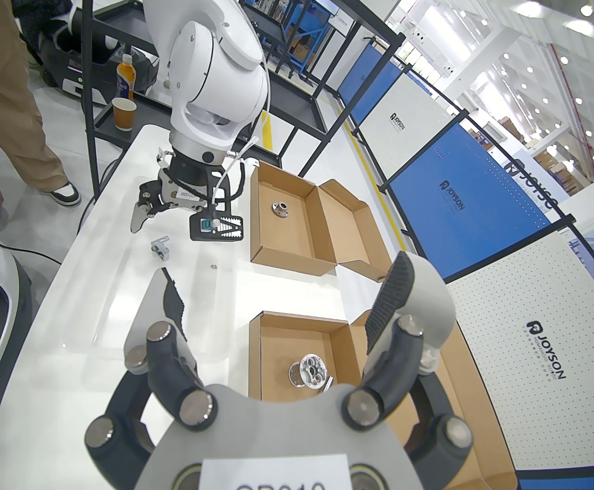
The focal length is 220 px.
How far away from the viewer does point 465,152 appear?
7.078 feet

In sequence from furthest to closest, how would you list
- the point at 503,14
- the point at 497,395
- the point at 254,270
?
the point at 503,14
the point at 497,395
the point at 254,270

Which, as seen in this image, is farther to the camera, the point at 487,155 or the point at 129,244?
the point at 487,155

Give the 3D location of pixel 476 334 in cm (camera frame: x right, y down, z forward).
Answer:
(139.3, 73.1, 159.7)

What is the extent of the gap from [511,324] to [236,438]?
2.124 metres

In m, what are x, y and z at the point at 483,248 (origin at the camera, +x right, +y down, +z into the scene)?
(1.652, 0.099, 1.836)

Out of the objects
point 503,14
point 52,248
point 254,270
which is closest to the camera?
point 254,270

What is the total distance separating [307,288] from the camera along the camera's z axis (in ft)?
1.834

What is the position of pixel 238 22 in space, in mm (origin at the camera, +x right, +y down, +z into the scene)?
(-57, -234, 228)

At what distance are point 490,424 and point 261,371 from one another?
0.470 meters

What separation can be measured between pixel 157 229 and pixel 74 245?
0.422 feet

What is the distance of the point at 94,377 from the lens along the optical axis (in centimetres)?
28.2

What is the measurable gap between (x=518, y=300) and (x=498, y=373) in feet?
1.698

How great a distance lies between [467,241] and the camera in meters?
1.943

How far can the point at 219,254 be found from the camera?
1.585ft

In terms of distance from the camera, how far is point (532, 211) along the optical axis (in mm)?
1610

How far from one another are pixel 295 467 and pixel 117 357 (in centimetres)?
38.3

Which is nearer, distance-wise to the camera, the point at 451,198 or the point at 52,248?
the point at 52,248

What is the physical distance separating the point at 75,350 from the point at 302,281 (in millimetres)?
427

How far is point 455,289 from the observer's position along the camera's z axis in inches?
75.14

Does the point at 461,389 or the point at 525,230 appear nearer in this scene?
the point at 461,389

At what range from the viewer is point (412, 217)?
2.368 m

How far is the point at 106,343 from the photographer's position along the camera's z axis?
30.8 centimetres
